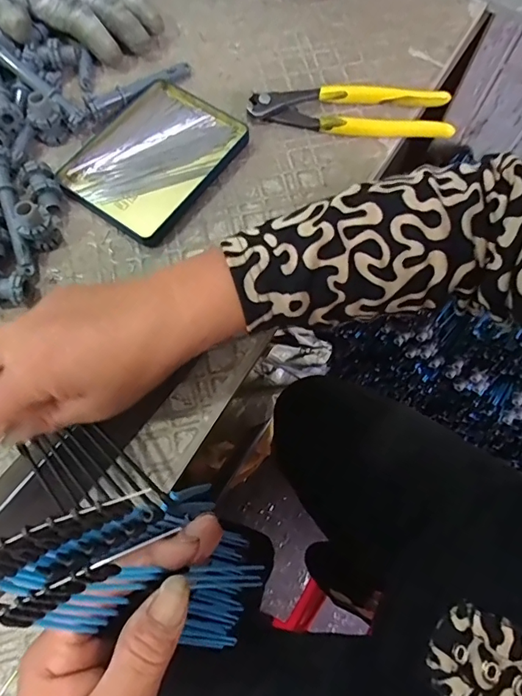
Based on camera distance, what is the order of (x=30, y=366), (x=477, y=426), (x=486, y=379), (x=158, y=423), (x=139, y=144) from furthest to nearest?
(x=477, y=426) → (x=486, y=379) → (x=139, y=144) → (x=158, y=423) → (x=30, y=366)

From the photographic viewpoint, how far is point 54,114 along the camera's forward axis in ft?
1.204

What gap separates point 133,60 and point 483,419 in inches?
30.17

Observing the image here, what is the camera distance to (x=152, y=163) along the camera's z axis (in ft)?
1.257

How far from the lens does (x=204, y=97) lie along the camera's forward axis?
40.9 cm

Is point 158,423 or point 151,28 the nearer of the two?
point 158,423

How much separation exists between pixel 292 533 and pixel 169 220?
32.20 inches

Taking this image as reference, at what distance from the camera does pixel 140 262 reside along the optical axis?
0.352 meters

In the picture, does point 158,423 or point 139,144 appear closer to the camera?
point 158,423

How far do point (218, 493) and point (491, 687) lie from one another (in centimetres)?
81.9

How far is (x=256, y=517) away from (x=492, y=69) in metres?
0.888

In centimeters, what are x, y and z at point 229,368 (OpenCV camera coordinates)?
(-2.1, 1.4, 32.6)

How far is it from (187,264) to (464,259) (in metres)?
0.149

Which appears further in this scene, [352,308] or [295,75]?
[295,75]

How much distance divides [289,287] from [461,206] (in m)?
0.101

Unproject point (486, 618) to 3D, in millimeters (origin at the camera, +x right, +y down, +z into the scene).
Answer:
(111, 133, 236)

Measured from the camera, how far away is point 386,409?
59.2 centimetres

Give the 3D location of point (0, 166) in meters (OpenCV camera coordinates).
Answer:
(-0.186, -0.130, 0.344)

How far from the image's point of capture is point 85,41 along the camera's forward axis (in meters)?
0.397

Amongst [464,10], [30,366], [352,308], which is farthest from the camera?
[464,10]

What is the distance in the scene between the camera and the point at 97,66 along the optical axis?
415 mm

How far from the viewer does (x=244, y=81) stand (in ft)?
1.354

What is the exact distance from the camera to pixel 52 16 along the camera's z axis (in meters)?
0.404
